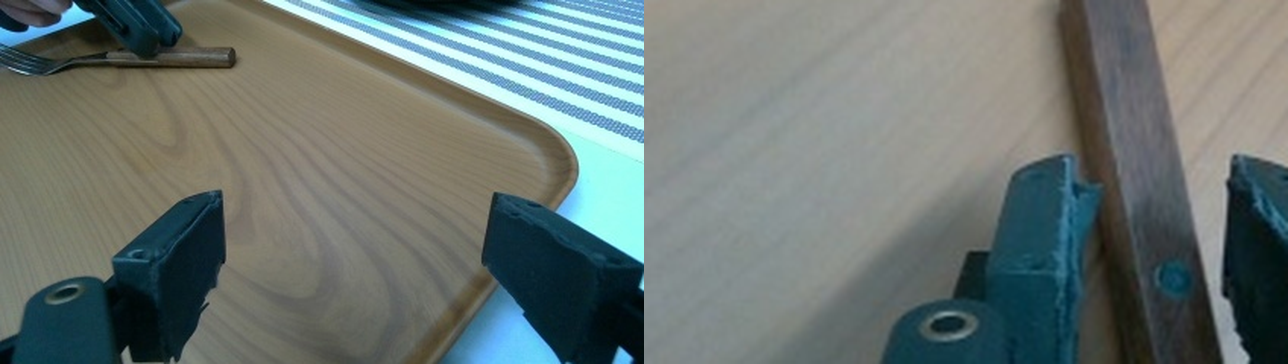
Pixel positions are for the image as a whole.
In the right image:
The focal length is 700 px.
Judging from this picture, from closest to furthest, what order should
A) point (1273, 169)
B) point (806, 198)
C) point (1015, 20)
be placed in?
point (1273, 169) → point (806, 198) → point (1015, 20)

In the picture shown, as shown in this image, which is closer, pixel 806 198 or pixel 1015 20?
pixel 806 198

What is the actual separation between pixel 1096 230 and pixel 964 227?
23mm

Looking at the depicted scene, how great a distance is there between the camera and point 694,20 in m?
0.120

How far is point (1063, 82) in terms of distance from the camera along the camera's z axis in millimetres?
128

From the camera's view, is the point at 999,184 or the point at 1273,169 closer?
the point at 1273,169

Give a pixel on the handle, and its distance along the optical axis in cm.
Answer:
(1134, 108), 10.0 cm

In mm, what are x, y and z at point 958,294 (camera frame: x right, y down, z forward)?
(-1, 13, 79)

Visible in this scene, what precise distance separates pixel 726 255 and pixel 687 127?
0.021 m

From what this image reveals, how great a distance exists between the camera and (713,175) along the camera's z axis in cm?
11.0

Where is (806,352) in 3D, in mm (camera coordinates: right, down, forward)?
(-21, 24, 102)

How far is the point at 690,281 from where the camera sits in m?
0.103

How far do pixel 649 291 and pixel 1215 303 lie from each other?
79mm

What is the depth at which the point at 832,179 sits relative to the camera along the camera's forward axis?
0.371 feet

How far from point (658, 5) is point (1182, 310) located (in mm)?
94

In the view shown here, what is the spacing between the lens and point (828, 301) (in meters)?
0.105

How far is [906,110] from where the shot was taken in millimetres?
120

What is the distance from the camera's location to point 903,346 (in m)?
0.067
